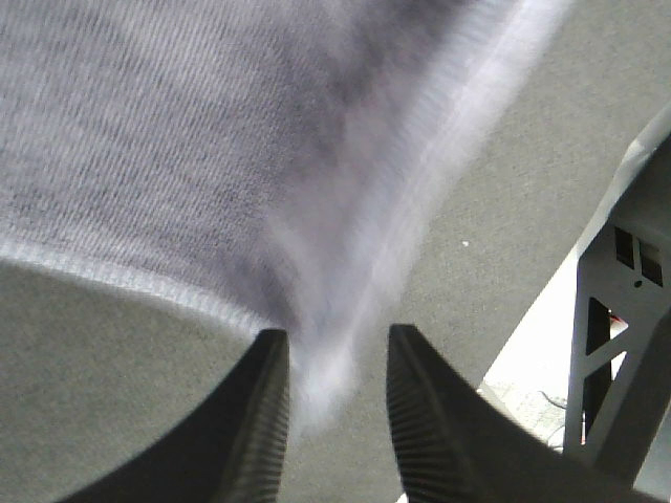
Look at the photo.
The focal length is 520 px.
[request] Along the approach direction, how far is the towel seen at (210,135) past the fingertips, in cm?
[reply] Approx. 4.3 centimetres
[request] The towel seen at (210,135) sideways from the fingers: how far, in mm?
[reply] Left 34 millimetres
